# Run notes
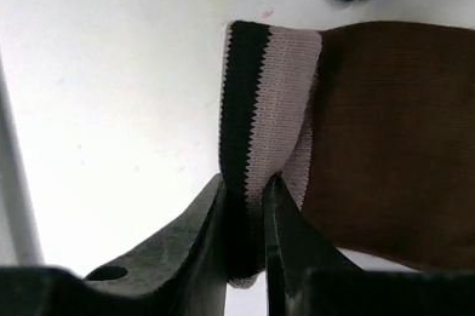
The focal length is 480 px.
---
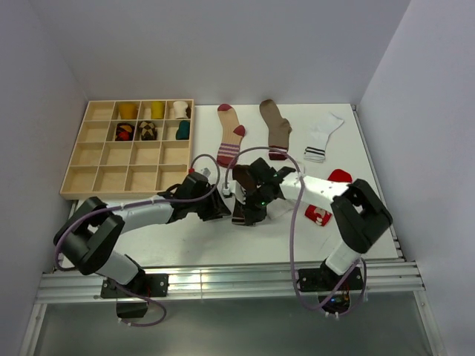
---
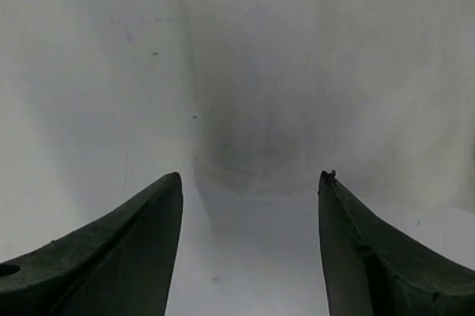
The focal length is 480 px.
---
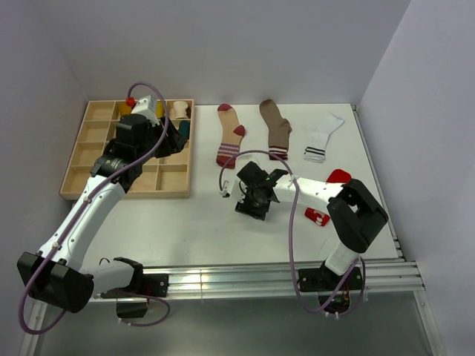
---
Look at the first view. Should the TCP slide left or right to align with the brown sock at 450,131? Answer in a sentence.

To grasp the brown sock at 450,131, the jaws have to slide right.

